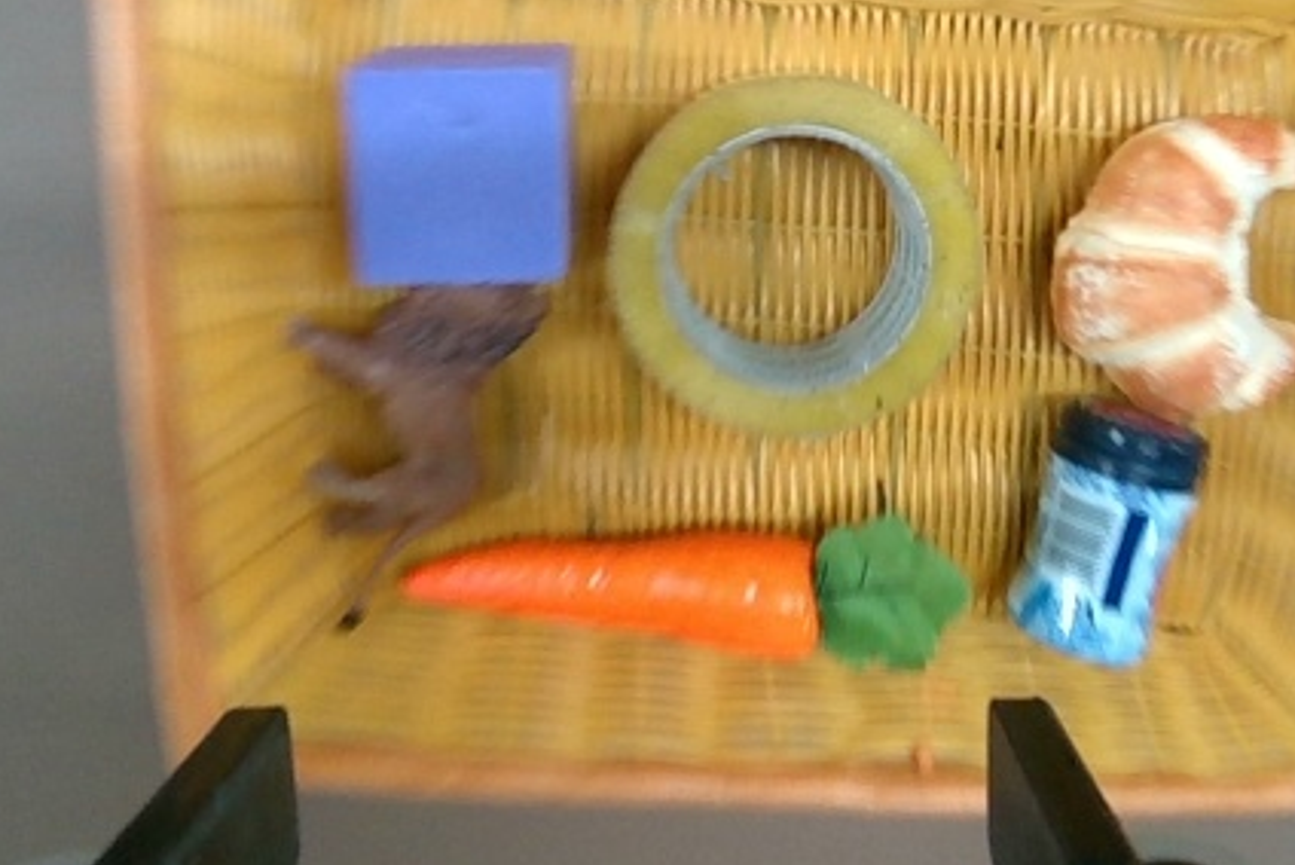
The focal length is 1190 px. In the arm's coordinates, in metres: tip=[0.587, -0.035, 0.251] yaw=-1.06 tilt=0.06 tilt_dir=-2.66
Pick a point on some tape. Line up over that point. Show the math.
Tape: pixel (813, 389)
Spot straight below the gripper: (680, 368)
Offset right in the picture ≈ 0.040 m
Offset up in the picture ≈ -0.008 m
Picture right, in the arm's axes = (cos(yaw), sin(yaw)) = (cos(-1.06), sin(-1.06)) = (0.489, -0.872)
Picture up, in the arm's axes = (-sin(yaw), cos(yaw)) = (0.872, 0.489)
Move = offset right × picture right + offset up × picture up = 0.040 × (0.489, -0.872) + (-0.008) × (0.872, 0.489) = (0.013, -0.039) m
Goal = tip + move = (0.587, -0.035) + (0.013, -0.039) = (0.600, -0.074) m
Length of the move = √(0.013² + (-0.039)²) = 0.041 m
Lined up already (within 0.02 m)? 0.041 ≥ 0.02, so no
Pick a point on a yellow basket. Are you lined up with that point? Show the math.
Yellow basket: pixel (1052, 10)
Spot straight below the gripper: (680, 368)
Offset right in the picture ≈ 0.120 m
Offset up in the picture ≈ 0.106 m
Picture right, in the arm's axes = (cos(yaw), sin(yaw)) = (cos(-1.06), sin(-1.06)) = (0.489, -0.872)
Picture up, in the arm's axes = (-sin(yaw), cos(yaw)) = (0.872, 0.489)
Move = offset right × picture right + offset up × picture up = 0.120 × (0.489, -0.872) + 0.106 × (0.872, 0.489) = (0.151, -0.053) m
Goal = tip + move = (0.587, -0.035) + (0.151, -0.053) = (0.738, -0.088) m
Length of the move = √(0.151² + (-0.053)²) = 0.160 m
Lined up (within 0.02 m)? 0.160 ≥ 0.02, so no
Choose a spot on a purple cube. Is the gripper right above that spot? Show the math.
Purple cube: pixel (459, 129)
Spot straight below the gripper: (680, 368)
Offset right in the picture ≈ -0.059 m
Offset up in the picture ≈ 0.074 m
Picture right, in the arm's axes = (cos(yaw), sin(yaw)) = (cos(-1.06), sin(-1.06)) = (0.489, -0.872)
Picture up, in the arm's axes = (-sin(yaw), cos(yaw)) = (0.872, 0.489)
Move = offset right × picture right + offset up × picture up = -0.059 × (0.489, -0.872) + 0.074 × (0.872, 0.489) = (0.036, 0.088) m
Goal = tip + move = (0.587, -0.035) + (0.036, 0.088) = (0.623, 0.053) m
Length of the move = √(0.036² + 0.088²) = 0.095 m
Lined up (within 0.02 m)? 0.095 ≥ 0.02, so no
